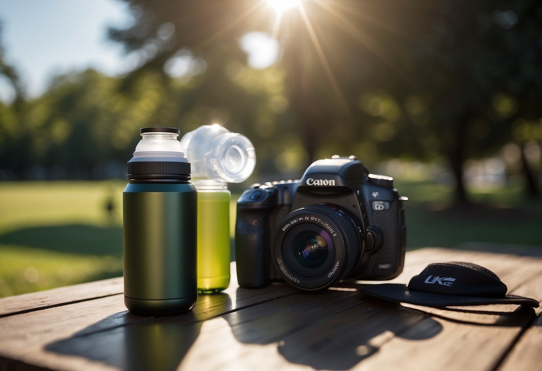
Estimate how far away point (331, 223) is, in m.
0.73
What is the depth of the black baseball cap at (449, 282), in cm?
62.6
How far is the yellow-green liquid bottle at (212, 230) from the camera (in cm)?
68.7
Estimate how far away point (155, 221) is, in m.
0.58
